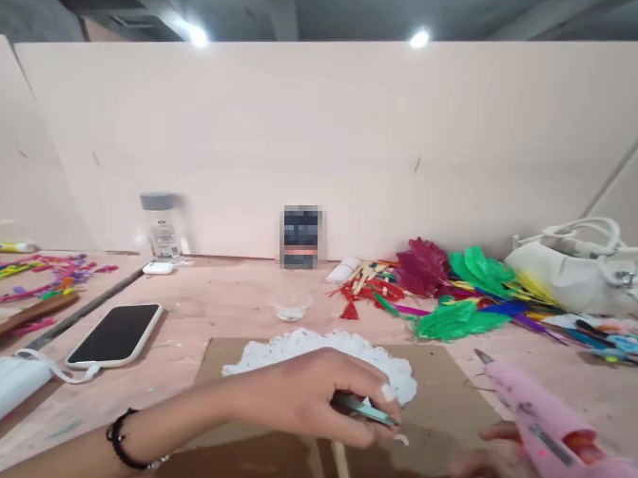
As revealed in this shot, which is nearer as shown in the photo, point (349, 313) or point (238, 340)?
point (238, 340)

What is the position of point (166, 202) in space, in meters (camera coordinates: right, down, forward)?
(-0.311, -0.098, 0.614)

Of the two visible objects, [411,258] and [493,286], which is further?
[411,258]

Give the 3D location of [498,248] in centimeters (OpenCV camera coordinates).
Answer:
(39.5, 3.2, 71.8)

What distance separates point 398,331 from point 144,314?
38.4 centimetres

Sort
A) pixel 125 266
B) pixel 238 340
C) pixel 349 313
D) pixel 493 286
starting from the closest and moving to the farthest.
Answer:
1. pixel 238 340
2. pixel 349 313
3. pixel 493 286
4. pixel 125 266

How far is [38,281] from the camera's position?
1.694 ft

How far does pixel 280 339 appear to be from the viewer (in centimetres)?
39.0

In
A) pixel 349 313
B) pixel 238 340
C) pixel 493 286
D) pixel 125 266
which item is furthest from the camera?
pixel 125 266

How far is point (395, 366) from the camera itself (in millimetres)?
348

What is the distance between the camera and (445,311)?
48.6 centimetres

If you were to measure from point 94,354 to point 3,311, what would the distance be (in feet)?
0.82

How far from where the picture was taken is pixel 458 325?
0.46m

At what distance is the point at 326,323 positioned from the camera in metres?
0.45

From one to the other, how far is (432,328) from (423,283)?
16.0cm

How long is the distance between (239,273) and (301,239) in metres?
0.16

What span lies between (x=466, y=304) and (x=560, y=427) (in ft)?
1.14

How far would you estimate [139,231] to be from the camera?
654 millimetres

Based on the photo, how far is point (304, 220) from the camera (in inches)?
26.04

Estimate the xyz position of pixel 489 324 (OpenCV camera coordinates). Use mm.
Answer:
(264, 177, 475)

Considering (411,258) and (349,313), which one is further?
(411,258)

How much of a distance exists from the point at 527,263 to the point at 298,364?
580 millimetres

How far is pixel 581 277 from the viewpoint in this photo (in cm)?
51.5
